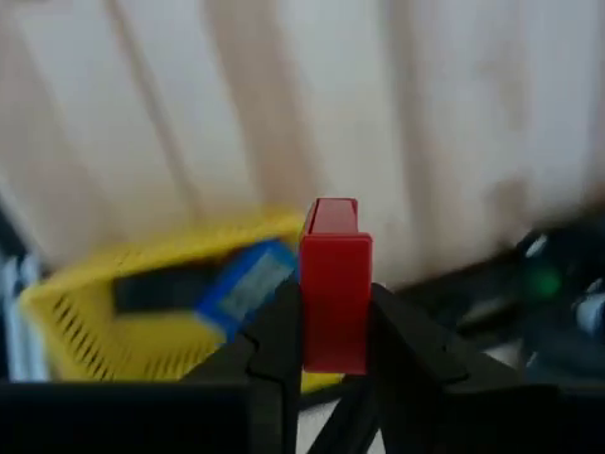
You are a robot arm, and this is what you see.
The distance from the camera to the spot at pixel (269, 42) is 21.9cm.
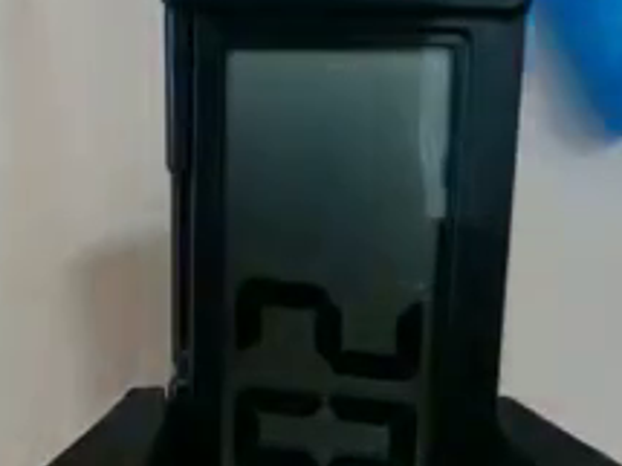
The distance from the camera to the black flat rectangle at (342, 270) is 9.5cm.
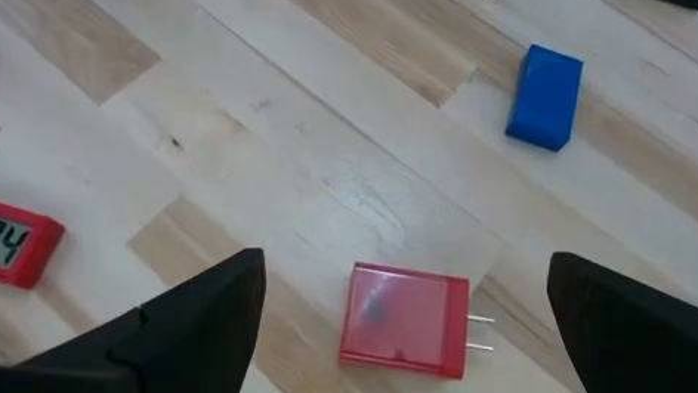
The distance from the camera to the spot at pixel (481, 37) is 31.7cm.
